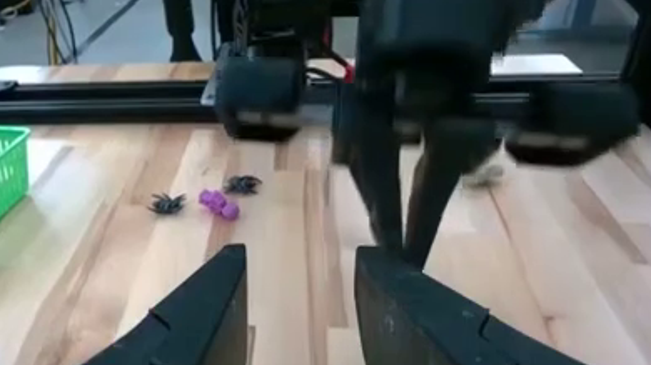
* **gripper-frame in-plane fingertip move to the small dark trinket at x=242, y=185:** 1 inch to the left, 4 inches down
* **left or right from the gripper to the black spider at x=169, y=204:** Left
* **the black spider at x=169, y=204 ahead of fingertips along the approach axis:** 12 inches
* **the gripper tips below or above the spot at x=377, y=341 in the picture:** Above
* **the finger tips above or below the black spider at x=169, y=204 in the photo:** Below
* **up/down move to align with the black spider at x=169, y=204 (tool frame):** 5 inches down
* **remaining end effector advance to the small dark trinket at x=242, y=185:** 13 inches
